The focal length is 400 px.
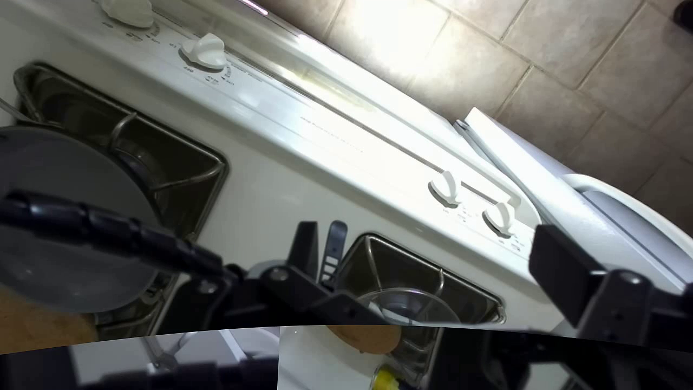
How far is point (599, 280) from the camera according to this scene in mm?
121

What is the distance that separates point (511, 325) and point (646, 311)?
0.472m

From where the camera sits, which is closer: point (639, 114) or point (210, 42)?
point (210, 42)

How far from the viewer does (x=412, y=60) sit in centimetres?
72.5

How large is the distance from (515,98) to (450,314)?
0.465m

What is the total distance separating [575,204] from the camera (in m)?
0.546

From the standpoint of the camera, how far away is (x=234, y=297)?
0.111m

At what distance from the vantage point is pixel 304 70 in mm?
539

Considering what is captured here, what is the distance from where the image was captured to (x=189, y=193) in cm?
44.3

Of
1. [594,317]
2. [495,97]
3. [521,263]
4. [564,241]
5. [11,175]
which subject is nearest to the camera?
[594,317]

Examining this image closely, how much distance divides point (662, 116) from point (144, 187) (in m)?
0.897

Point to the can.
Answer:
(385, 379)

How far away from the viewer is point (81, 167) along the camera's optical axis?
388 mm

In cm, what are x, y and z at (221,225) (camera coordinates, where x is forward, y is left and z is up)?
(47.0, 15.1, -3.4)

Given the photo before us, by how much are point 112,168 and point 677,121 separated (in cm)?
94.9

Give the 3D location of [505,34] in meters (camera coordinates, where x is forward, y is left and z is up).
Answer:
(0.704, -0.277, 0.286)

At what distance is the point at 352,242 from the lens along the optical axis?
1.570 ft

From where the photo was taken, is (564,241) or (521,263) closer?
(564,241)
